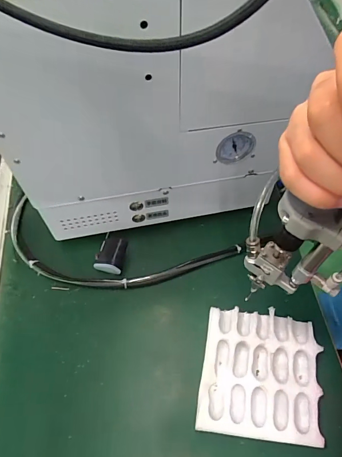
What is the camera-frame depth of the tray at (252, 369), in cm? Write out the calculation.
Edges: (271, 307), (271, 441)
Real size parallel to the image plane ≈ 15.1 cm
Size in pixels = 441 − 307 = 134 px
Focal length ≈ 330 px
Distance = focal length × real size ÷ size in pixels = 330 × 15.1 ÷ 134 = 37.2 cm
